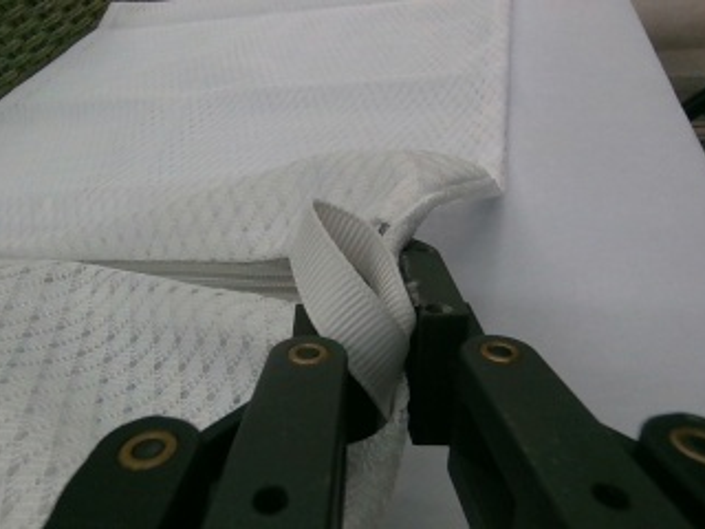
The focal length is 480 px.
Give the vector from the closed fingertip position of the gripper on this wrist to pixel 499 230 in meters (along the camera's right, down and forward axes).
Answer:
(0.050, -0.020, 0.078)

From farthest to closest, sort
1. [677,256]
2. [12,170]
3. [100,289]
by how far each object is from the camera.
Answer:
[12,170] → [100,289] → [677,256]

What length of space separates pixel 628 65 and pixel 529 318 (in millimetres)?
179

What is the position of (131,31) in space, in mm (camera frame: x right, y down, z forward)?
(-205, -216, 439)

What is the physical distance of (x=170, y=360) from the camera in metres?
0.16

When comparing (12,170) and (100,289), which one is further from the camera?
(12,170)

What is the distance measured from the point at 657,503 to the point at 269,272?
150 millimetres

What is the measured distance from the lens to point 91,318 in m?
0.18

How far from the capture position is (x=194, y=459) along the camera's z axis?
0.06 m

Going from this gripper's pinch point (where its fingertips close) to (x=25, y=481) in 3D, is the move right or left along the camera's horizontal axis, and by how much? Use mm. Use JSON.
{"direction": "left", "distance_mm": 99}

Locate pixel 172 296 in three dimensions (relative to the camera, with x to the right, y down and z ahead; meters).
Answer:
(-0.068, 0.012, 0.181)

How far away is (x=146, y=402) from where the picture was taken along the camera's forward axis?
0.15 metres

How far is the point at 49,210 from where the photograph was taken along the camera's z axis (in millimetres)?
256

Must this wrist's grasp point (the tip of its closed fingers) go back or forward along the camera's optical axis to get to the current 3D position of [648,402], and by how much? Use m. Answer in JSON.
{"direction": "forward", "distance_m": 0.021}

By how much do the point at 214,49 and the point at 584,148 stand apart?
28.8 cm

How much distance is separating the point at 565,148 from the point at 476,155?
0.04 metres

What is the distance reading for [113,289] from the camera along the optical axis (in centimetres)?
18.9

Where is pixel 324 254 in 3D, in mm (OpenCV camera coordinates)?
(-6, -2, 96)

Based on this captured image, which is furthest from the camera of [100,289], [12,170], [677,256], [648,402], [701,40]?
[701,40]

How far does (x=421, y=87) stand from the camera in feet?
0.89

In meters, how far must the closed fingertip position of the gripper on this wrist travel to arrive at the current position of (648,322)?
0.09

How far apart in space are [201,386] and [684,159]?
0.21 metres

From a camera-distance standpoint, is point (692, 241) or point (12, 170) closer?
point (692, 241)

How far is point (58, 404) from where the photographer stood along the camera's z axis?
16.0cm

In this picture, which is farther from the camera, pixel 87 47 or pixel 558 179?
pixel 87 47

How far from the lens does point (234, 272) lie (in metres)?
0.19

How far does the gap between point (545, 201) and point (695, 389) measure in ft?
0.29
